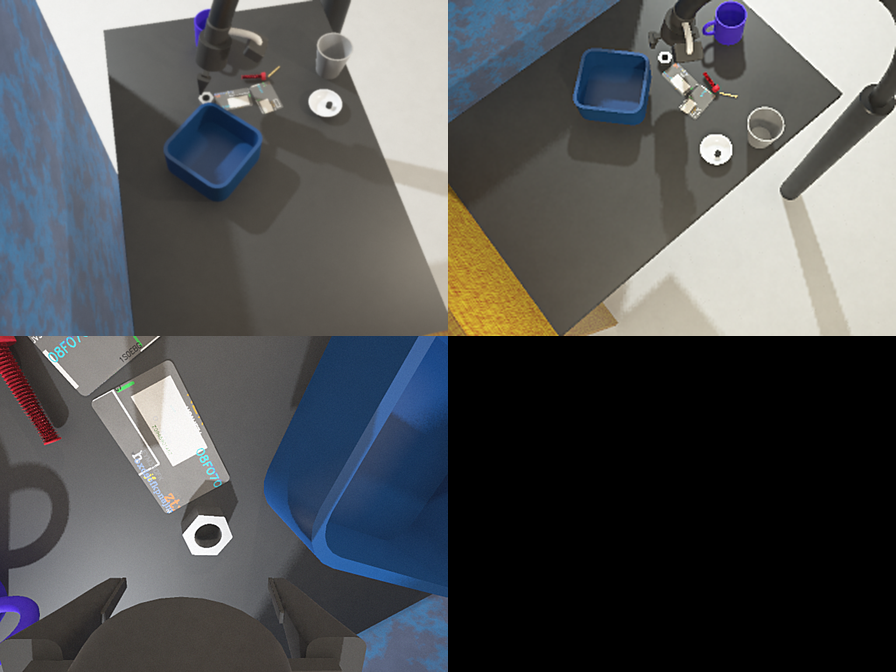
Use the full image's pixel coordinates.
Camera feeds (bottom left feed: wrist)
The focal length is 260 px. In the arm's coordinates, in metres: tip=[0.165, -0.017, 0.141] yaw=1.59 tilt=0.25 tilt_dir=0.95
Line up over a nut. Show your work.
Nut: at (210, 540)
Spot straight below the gripper: (189, 540)
Offset right in the image ≈ 0.017 m
Offset up in the image ≈ -0.007 m
Image right, in the arm's axes = (cos(yaw), sin(yaw)) = (cos(1.59), sin(1.59)) = (-0.019, 1.000)
Image up, in the arm's axes = (-sin(yaw), cos(yaw)) = (-1.000, -0.019)
Move = offset right × image right + offset up × image up = 0.017 × (-0.019, 1.000) + (-0.007) × (-1.000, -0.019) = (0.007, 0.017) m
Target = tip + move = (0.165, -0.017) + (0.007, 0.017) = (0.172, 0.000) m
Distance to move = √(0.007² + 0.017²) = 0.018 m
Lined up before the move (within 0.02 m)? 0.018 < 0.02, so yes
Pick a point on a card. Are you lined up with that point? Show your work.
Card: at (162, 436)
Spot straight below the gripper: (189, 540)
Offset right in the image ≈ -0.013 m
Offset up in the image ≈ 0.070 m
Image right, in the arm's axes = (cos(yaw), sin(yaw)) = (cos(1.59), sin(1.59)) = (-0.019, 1.000)
Image up, in the arm's axes = (-sin(yaw), cos(yaw)) = (-1.000, -0.019)
Move = offset right × image right + offset up × image up = -0.013 × (-0.019, 1.000) + 0.070 × (-1.000, -0.019) = (-0.070, -0.014) m
Target = tip + move = (0.165, -0.017) + (-0.070, -0.014) = (0.095, -0.031) m
Distance to move = √((-0.070)² + (-0.014)²) = 0.071 m
Lined up (within 0.02 m)? 0.071 ≥ 0.02, so no
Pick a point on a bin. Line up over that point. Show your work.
Bin: at (393, 474)
Spot straight below the gripper: (189, 540)
Offset right in the image ≈ 0.176 m
Offset up in the image ≈ 0.036 m
Image right, in the arm's axes = (cos(yaw), sin(yaw)) = (cos(1.59), sin(1.59)) = (-0.019, 1.000)
Image up, in the arm's axes = (-sin(yaw), cos(yaw)) = (-1.000, -0.019)
Move = offset right × image right + offset up × image up = 0.176 × (-0.019, 1.000) + 0.036 × (-1.000, -0.019) = (-0.039, 0.175) m
Target = tip + move = (0.165, -0.017) + (-0.039, 0.175) = (0.126, 0.158) m
Distance to move = √((-0.039)² + 0.175²) = 0.179 m
Lined up before the move (within 0.02 m)? 0.179 ≥ 0.02, so no
